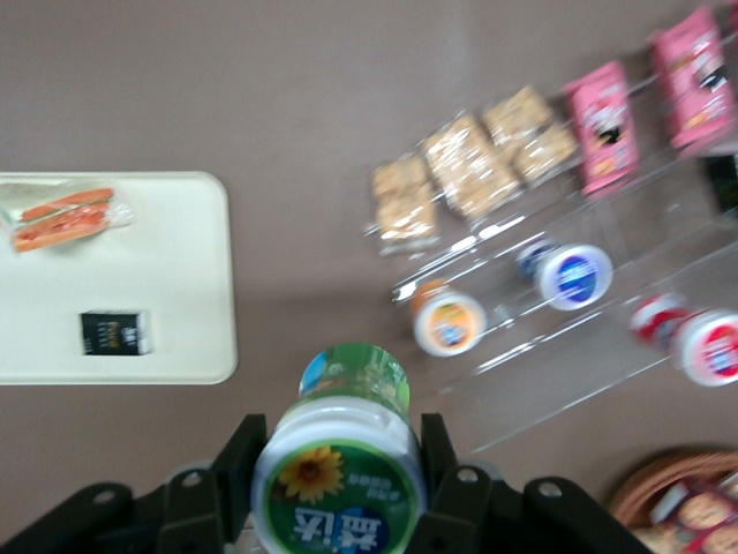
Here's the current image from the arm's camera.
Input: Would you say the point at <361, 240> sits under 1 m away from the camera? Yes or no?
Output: Yes.
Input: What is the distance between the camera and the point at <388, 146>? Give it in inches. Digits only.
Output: 21.0
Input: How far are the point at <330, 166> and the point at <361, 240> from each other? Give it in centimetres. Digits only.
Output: 9.7
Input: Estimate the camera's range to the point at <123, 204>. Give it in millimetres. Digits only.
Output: 538
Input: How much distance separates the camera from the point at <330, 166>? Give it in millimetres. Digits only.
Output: 536
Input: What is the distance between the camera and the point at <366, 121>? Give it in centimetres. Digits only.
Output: 52.7
